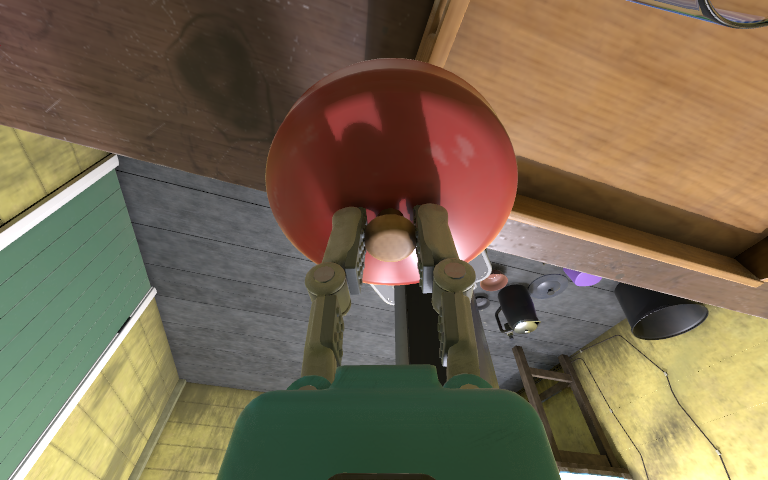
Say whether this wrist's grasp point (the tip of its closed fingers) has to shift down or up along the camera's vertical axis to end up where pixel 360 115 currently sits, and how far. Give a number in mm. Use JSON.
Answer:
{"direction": "up", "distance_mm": 42}

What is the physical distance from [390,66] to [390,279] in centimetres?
9.9

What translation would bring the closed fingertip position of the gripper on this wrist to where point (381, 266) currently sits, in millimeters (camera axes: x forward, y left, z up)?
(32, 4, -14)

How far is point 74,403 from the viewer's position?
1289mm

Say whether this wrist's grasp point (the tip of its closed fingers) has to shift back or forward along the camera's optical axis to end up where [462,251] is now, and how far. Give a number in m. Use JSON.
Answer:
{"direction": "forward", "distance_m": 0.026}

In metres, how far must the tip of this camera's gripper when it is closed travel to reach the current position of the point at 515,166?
0.06

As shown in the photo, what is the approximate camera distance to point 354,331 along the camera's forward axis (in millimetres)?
2008

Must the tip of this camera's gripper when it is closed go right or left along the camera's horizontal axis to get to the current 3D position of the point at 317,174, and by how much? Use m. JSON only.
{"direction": "left", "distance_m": 0.028}

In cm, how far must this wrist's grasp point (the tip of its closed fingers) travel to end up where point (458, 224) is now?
3.3

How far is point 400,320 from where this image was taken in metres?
1.07

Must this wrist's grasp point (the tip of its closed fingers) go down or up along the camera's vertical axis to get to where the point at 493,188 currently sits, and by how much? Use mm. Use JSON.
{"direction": "up", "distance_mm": 20}

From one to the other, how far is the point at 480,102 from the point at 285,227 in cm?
9.6

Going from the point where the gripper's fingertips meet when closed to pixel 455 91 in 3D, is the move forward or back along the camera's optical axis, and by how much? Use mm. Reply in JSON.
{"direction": "back", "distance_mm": 17}

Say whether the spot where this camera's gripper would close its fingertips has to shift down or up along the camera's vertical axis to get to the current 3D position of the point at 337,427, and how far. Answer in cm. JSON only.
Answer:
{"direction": "down", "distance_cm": 3.3}

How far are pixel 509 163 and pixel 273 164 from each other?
0.304 feet

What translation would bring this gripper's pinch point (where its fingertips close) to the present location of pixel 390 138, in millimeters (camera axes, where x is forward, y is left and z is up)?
(-12, 0, 35)

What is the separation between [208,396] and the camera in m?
2.52

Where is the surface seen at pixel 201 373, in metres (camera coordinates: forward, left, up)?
(2.440, 1.463, -1.071)

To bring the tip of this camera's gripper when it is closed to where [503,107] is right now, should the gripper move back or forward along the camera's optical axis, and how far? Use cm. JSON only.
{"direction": "forward", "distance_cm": 13.8}

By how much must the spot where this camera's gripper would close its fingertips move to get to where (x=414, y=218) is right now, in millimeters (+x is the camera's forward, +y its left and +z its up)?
(0, -10, 8)
